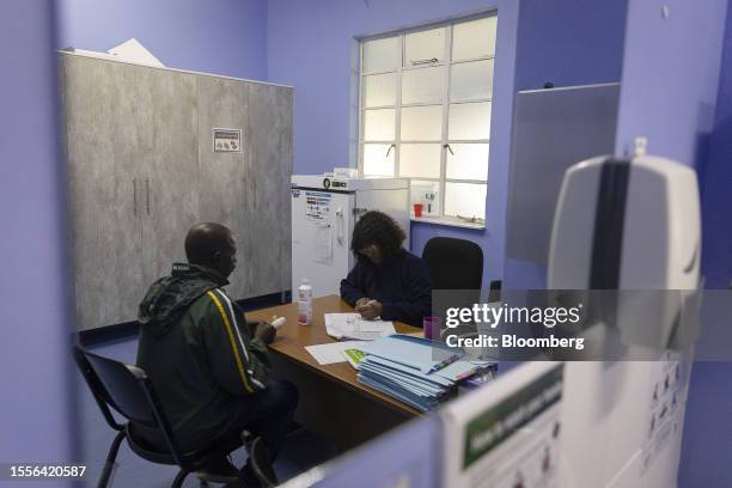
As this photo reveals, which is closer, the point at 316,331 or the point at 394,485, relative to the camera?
the point at 394,485

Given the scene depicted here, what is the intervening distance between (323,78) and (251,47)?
0.97 meters

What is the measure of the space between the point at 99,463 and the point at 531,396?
2426 millimetres

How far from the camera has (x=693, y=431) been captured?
4.24ft

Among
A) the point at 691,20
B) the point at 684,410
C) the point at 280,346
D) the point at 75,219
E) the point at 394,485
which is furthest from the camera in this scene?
the point at 75,219

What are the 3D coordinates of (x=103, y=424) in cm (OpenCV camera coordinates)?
(-142, 98, 288)

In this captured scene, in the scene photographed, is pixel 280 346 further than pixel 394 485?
Yes

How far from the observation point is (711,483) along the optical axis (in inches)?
50.8

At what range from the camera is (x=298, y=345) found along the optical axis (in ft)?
6.89

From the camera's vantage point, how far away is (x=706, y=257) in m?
1.24

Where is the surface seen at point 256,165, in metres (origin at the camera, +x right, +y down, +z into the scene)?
(-0.99, -0.71, 4.79)

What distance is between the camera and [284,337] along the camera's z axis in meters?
2.18

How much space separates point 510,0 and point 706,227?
2813mm

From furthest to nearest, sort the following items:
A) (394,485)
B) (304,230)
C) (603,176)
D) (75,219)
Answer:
(304,230) → (75,219) → (603,176) → (394,485)

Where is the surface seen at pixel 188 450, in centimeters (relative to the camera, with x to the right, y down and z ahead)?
(-61, 71, 182)

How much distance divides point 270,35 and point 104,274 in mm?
2939

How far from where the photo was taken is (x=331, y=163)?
5012mm

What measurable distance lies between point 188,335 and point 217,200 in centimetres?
294

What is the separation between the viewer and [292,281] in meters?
4.78

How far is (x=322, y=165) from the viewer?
5.11 m

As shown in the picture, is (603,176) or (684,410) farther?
(684,410)

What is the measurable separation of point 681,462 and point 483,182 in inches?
114

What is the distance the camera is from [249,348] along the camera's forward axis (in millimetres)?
1901
